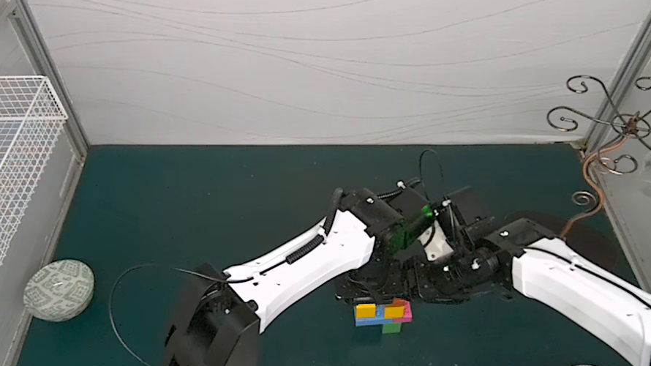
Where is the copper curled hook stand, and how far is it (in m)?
(623, 129), 0.825 m
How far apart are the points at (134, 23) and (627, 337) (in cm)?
95.3
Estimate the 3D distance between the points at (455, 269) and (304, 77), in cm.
57.5
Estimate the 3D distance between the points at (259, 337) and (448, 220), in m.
0.318
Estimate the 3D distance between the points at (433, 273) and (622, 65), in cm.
67.6
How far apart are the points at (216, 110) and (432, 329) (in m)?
0.664
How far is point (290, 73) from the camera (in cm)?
112.9
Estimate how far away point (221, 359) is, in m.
0.523
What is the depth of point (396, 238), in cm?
64.9
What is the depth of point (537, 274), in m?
0.585
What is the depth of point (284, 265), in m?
0.564
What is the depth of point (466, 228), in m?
0.694
